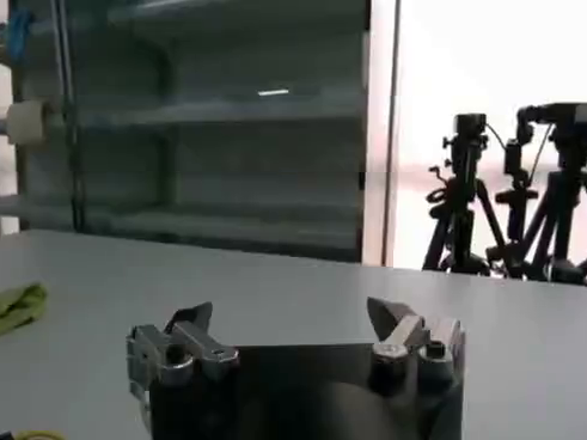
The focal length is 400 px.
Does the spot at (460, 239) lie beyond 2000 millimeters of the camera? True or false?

false

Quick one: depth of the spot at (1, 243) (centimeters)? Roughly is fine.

81

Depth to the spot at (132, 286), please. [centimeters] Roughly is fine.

56

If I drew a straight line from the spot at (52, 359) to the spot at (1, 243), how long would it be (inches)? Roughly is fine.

23

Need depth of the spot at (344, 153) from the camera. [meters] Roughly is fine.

1.42

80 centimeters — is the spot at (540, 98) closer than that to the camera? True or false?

false

